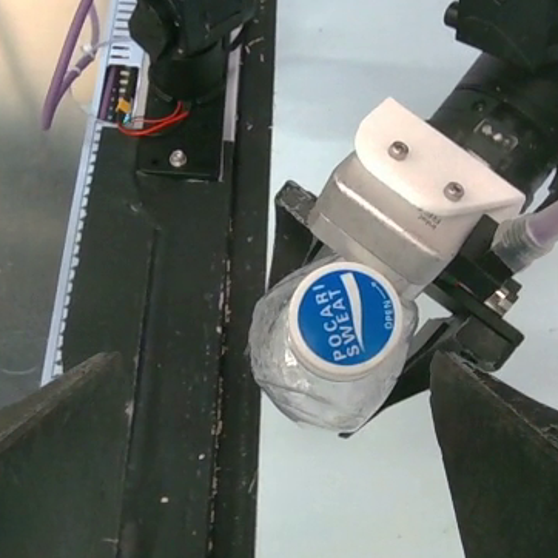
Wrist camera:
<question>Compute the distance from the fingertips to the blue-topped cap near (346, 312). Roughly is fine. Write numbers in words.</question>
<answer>two centimetres</answer>
